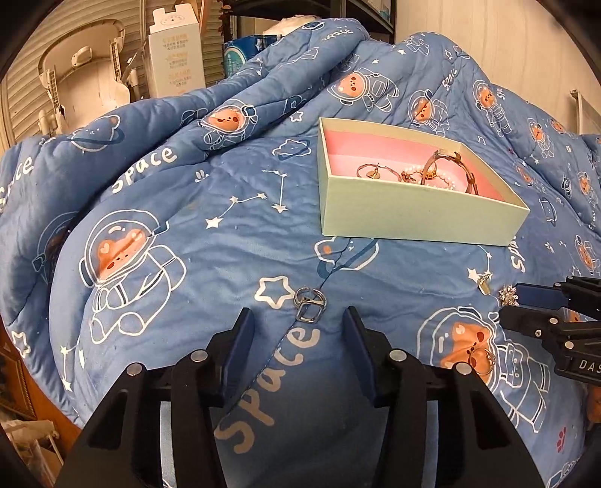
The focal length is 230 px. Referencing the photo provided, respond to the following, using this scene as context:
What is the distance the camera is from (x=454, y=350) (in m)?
0.101

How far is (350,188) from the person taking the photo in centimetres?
13.6

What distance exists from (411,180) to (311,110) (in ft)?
0.585

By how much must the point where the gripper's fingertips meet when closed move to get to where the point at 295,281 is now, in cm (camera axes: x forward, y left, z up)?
(0.4, 0.2, 1.8)

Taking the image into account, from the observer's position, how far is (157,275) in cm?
12.1

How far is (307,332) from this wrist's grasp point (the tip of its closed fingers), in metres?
0.018

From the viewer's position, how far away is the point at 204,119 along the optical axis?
0.230m

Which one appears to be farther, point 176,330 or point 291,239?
point 291,239

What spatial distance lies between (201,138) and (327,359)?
23.8 cm

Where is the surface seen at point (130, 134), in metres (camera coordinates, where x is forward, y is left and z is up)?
(0.159, 0.167, 0.117)

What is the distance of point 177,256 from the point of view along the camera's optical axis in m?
0.133

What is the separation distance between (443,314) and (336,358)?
0.241 feet

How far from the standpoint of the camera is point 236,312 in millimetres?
116

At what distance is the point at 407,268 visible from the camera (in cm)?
14.5

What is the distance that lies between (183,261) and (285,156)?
17.6 cm

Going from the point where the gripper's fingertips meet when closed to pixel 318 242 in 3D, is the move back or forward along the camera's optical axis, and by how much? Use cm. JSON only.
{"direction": "forward", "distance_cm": 2.8}

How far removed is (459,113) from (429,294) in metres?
0.430

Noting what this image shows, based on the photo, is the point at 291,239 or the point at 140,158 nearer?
the point at 291,239

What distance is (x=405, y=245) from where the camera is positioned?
160 millimetres

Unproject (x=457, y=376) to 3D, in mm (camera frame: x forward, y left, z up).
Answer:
(58, -55, -44)

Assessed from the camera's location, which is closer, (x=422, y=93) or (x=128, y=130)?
(x=128, y=130)

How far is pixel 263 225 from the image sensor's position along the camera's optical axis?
0.165 m

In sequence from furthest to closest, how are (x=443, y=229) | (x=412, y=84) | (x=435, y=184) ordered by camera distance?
(x=412, y=84), (x=435, y=184), (x=443, y=229)

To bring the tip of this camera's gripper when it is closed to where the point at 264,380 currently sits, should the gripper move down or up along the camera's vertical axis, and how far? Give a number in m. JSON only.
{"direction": "down", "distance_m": 0.024}

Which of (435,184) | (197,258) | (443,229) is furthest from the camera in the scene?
(435,184)

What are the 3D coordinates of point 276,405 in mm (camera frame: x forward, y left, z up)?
(84, 10, -66)

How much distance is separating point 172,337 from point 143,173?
0.164 m
